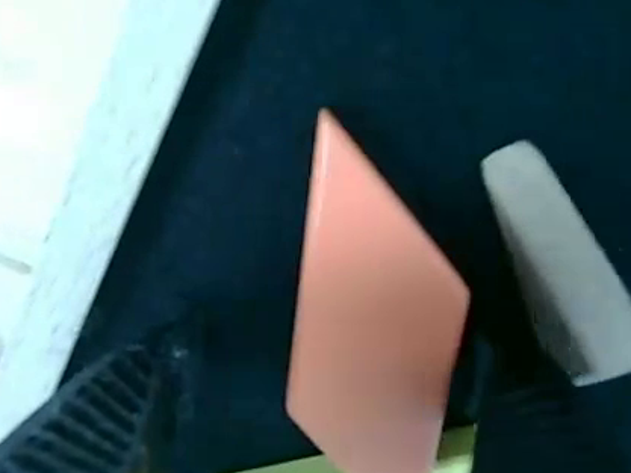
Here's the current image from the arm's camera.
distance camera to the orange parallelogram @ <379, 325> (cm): 10.7
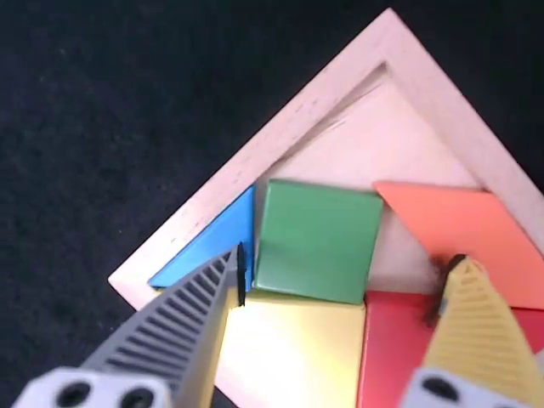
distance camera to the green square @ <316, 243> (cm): 12.2
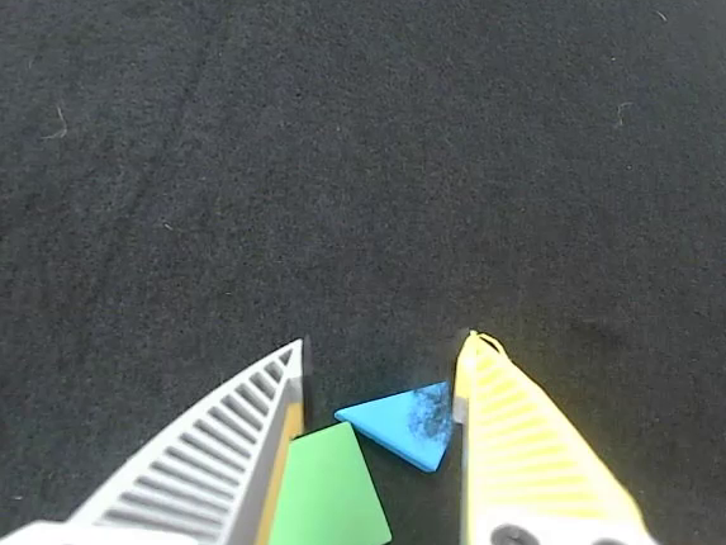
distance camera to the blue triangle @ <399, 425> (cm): 17.7
